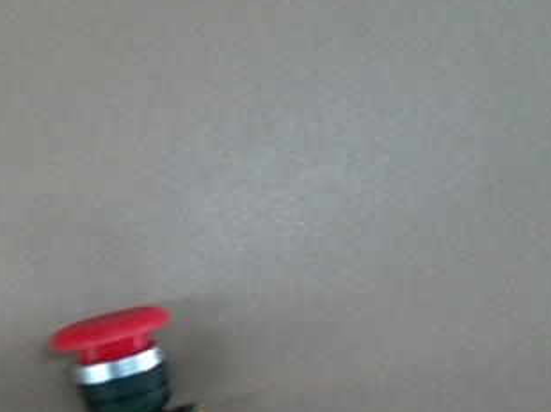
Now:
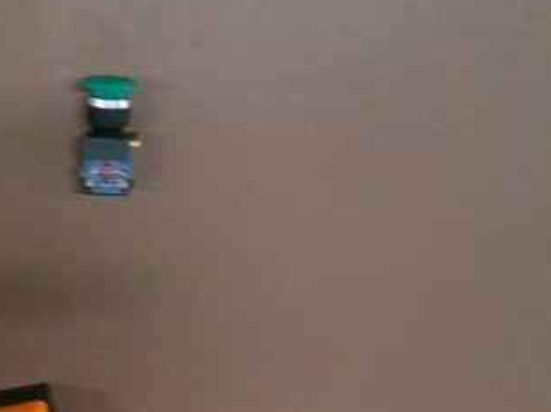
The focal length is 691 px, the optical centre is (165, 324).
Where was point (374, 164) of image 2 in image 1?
out of view
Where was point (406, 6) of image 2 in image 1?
[313, 206]
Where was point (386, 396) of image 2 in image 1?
out of view
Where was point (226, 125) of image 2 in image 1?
out of view
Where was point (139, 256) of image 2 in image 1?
out of view
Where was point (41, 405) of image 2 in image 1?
out of view
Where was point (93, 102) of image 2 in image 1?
out of view
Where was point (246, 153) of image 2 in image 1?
out of view
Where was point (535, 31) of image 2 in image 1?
out of view
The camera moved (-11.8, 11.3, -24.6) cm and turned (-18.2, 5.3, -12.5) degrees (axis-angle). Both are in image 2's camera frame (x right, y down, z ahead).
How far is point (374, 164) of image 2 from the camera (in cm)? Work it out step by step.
Match in image 1: out of view, so can't triangulate
Estimated depth ≈ 50.8 cm
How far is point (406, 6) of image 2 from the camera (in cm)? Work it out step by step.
Match in image 1: (313, 206)
Lens distortion: small
Corrected for the turn = (313, 206) rotated by (18.2, -5.3, 12.5) degrees = (308, -2)
Parallax in x = 308 − 406 = -98 px
Pixels from centre = 308 − 165 = 143 px
Depth = (focal length × move right − pixels from centre × move ahead) / parallax = (691 × (-11.8) − 143 × (-24.6)) / (-98) = (-8153.8 − (-3517.8)) / (-98) = -4636 / (-98) = 47.3 cm
